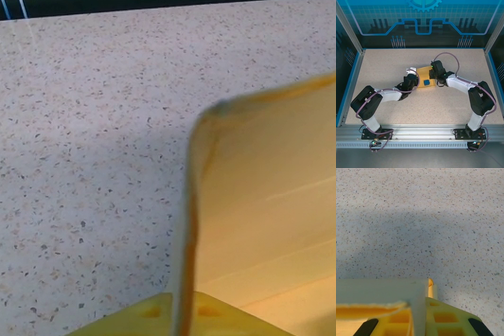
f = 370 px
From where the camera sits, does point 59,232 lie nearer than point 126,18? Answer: Yes
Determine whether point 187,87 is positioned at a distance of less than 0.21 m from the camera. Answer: No
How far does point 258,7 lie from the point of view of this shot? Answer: 0.409 m
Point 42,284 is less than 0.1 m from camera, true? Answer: No
